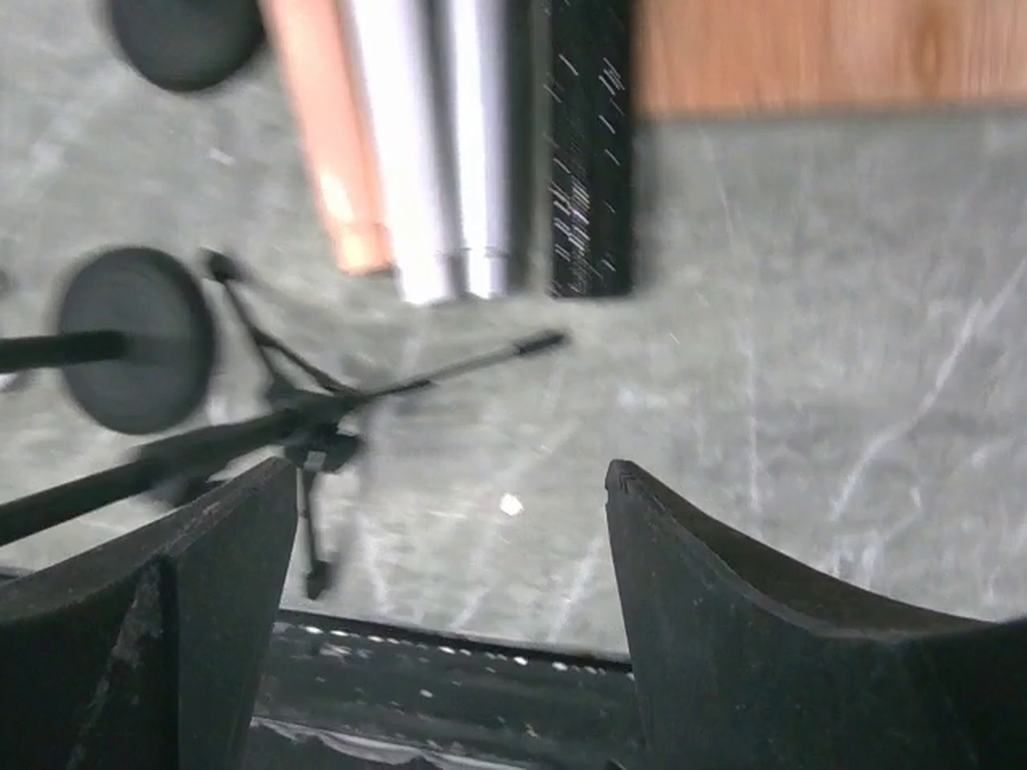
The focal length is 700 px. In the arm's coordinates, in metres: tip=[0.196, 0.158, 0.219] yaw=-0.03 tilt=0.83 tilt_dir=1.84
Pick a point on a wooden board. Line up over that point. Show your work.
Wooden board: at (734, 55)
Going straight down, the gripper lands at: (593, 386)
Offset right in the picture ~ 0.061 m
Offset up in the picture ~ 0.143 m
Picture right, in the arm's axes = (cos(yaw), sin(yaw)) = (cos(-0.03), sin(-0.03)) = (1.000, -0.030)
Picture up, in the arm's axes = (-sin(yaw), cos(yaw)) = (0.030, 1.000)
Move = offset right * picture right + offset up * picture up = 0.061 * (1.000, -0.030) + 0.143 * (0.030, 1.000) = (0.065, 0.141) m
Goal = tip + move = (0.196, 0.158) + (0.065, 0.141) = (0.261, 0.299) m
Length of the move = sqrt(0.065**2 + 0.141**2) = 0.155 m
Lined up before moving (within 0.02 m)? 0.155 >= 0.02, so no
